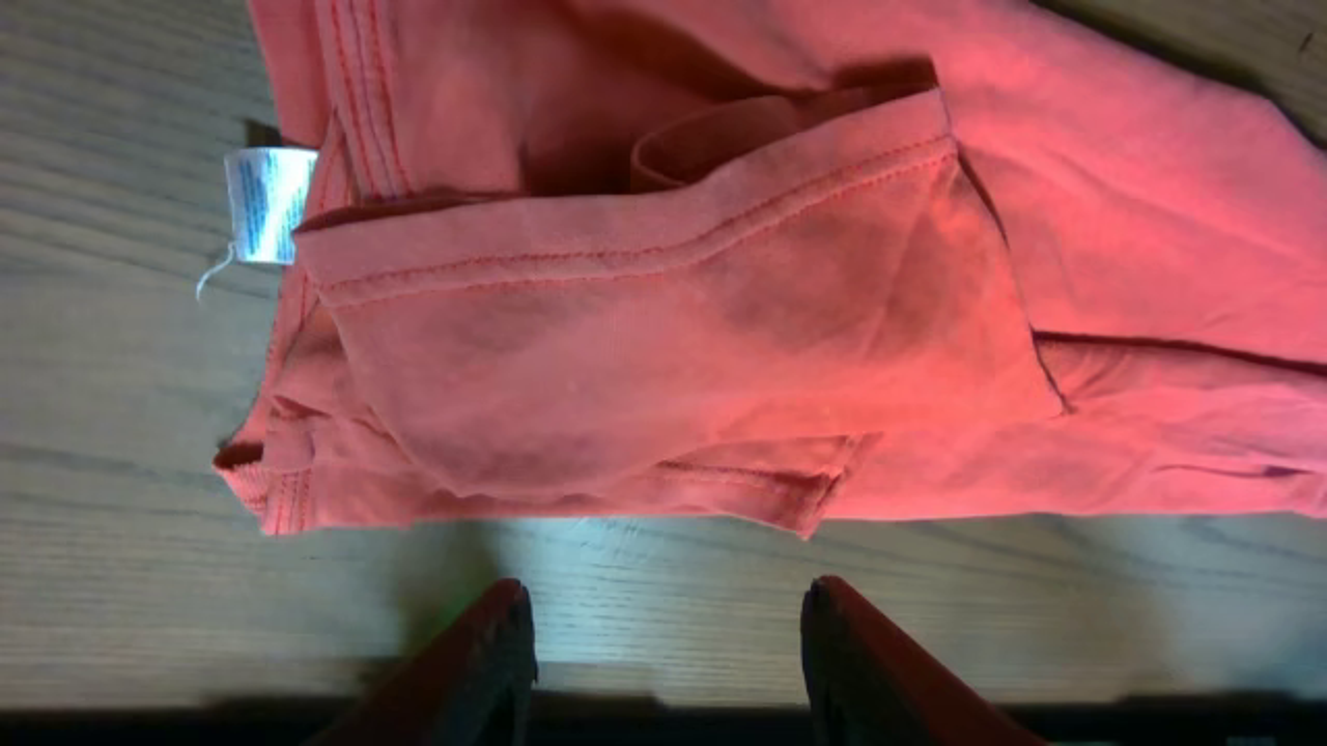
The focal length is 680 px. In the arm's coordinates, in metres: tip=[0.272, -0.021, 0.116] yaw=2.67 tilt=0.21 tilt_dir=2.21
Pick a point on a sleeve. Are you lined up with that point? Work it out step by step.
Sleeve: pixel (685, 334)
Going straight down, the gripper lands at: (595, 309)
Gap right in the picture ~ 0.024 m
Gap up in the picture ~ -0.008 m
Picture right, in the arm's axes = (cos(yaw), sin(yaw)) = (cos(2.67), sin(2.67)) = (-0.891, 0.454)
Picture up, in the arm's axes = (-sin(yaw), cos(yaw)) = (-0.454, -0.891)
Move = gap right * picture right + gap up * picture up = 0.024 * (-0.891, 0.454) + (-0.008) * (-0.454, -0.891) = (-0.018, 0.018) m
Target = tip + move = (0.272, -0.021) + (-0.018, 0.018) = (0.254, -0.003) m
Distance to move = sqrt((-0.018)**2 + 0.018**2) = 0.025 m
Lined up (within 0.02 m)? 0.025 >= 0.02, so no
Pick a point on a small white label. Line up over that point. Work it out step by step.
Small white label: pixel (272, 206)
Going straight down, the gripper lands at: (595, 309)
Gap right in the picture ~ -0.082 m
Gap up in the picture ~ 0.024 m
Picture right, in the arm's axes = (cos(yaw), sin(yaw)) = (cos(2.67), sin(2.67)) = (-0.891, 0.454)
Picture up, in the arm's axes = (-sin(yaw), cos(yaw)) = (-0.454, -0.891)
Move = gap right * picture right + gap up * picture up = -0.082 * (-0.891, 0.454) + 0.024 * (-0.454, -0.891) = (0.062, -0.059) m
Target = tip + move = (0.272, -0.021) + (0.062, -0.059) = (0.334, -0.080) m
Distance to move = sqrt(0.062**2 + (-0.059)**2) = 0.086 m
Lined up before the move (within 0.02 m)? 0.086 >= 0.02, so no
